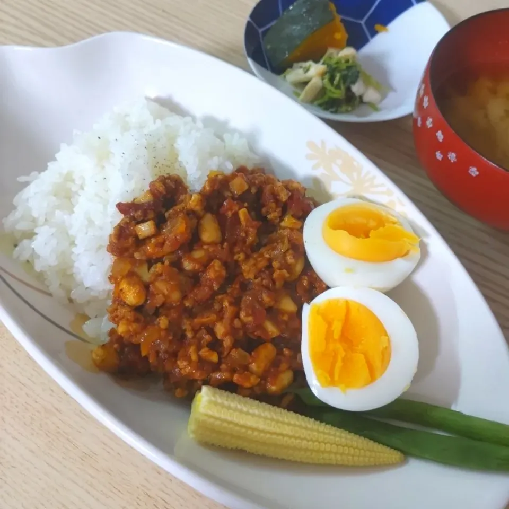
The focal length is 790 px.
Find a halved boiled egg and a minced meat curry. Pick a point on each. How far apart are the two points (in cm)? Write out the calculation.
Halved boiled egg: pixel (357, 348), depth ~ 28.8 cm
Minced meat curry: pixel (211, 283), depth ~ 30.2 cm
Gap in the image plane ~ 5.9 cm
Depth gap = 30.2 - 28.8 = 1.4 cm
Total distance = sqrt(gap in the image plane**2 + depth gap**2) = sqrt(5.9**2 + 1.4**2) = 6.1 cm
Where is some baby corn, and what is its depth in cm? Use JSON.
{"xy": [278, 432], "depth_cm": 27.2}
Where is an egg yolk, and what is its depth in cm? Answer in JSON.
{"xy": [367, 234], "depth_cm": 31.1}
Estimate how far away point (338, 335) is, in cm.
28.8
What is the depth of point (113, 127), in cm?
34.5
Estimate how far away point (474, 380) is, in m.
0.29
